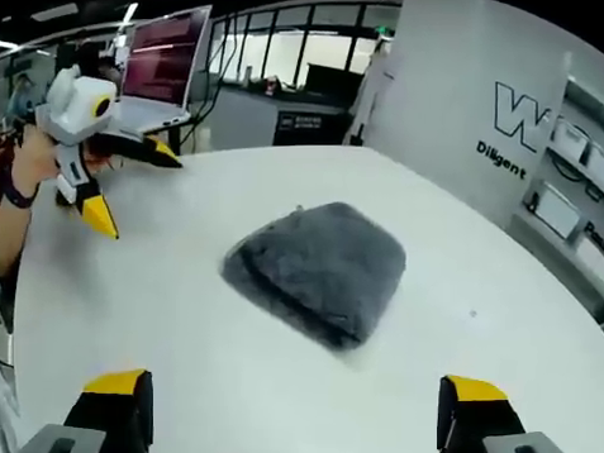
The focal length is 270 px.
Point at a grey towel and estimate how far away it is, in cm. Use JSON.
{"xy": [323, 268], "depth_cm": 28.9}
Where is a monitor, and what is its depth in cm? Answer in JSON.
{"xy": [163, 47], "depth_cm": 40.6}
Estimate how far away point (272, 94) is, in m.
2.01
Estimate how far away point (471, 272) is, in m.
0.47
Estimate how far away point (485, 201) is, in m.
1.97
